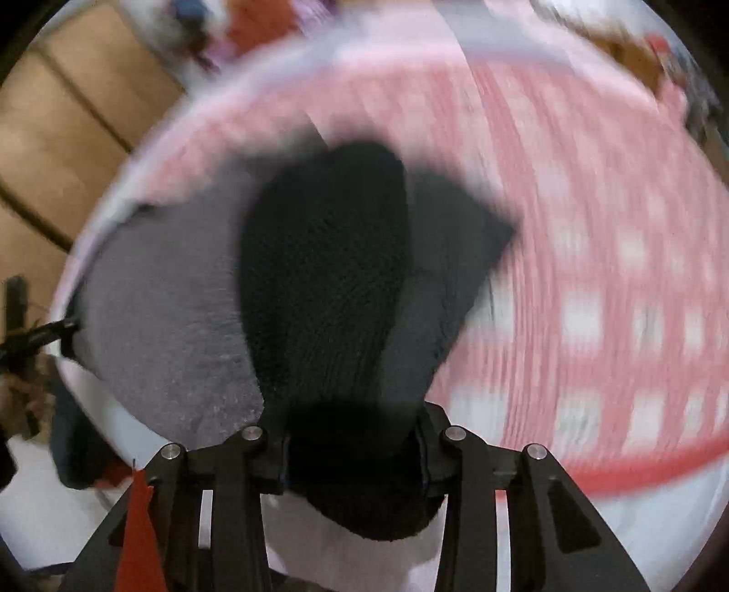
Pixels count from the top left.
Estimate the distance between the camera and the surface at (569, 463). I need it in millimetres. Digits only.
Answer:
136
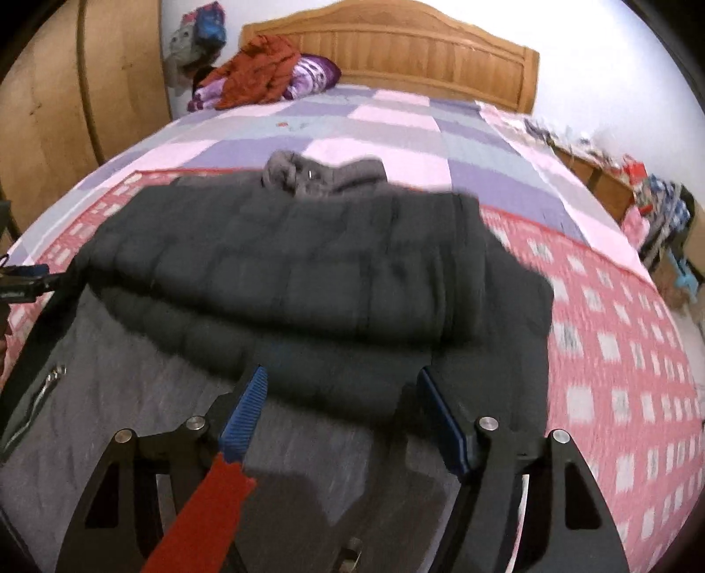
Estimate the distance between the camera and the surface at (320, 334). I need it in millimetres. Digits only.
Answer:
150
